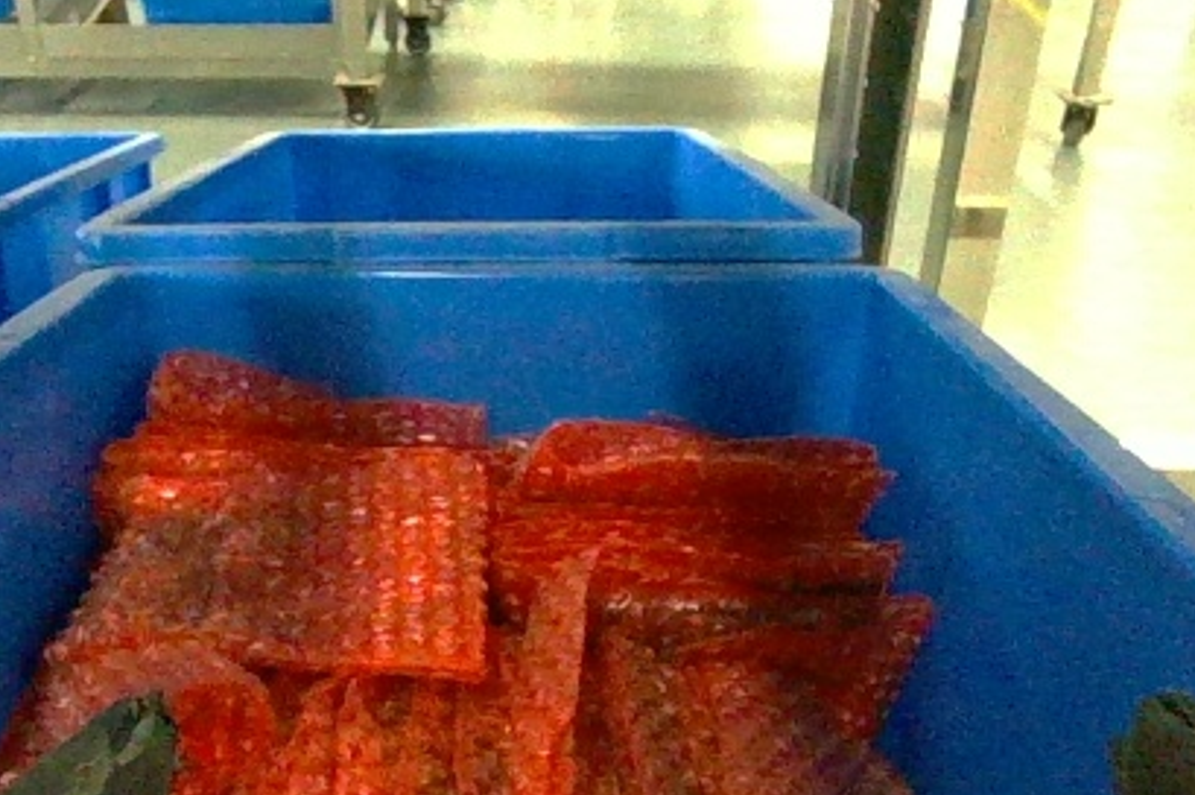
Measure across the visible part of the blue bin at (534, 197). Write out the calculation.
Physical size ≈ 35.6 cm
Endpoints: (141, 197), (813, 197)
Size in pixels = 813 − 141 = 672 px
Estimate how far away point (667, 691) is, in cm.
38.6
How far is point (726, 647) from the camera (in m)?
0.403
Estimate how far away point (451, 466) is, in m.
0.441
